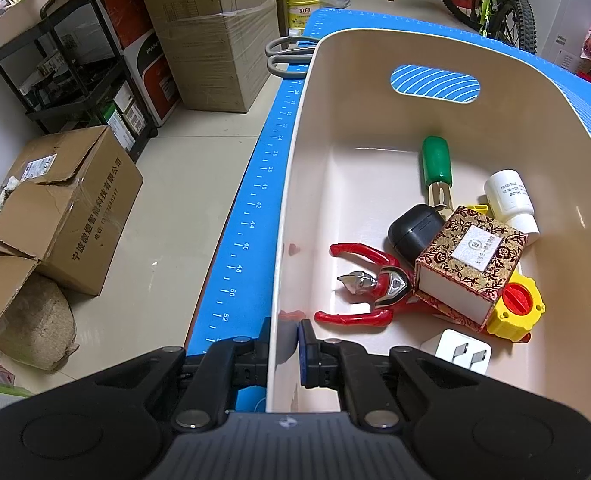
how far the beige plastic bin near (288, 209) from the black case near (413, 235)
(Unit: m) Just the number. 0.125
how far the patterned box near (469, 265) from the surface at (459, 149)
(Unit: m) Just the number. 0.159
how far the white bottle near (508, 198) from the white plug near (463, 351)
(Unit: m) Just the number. 0.139
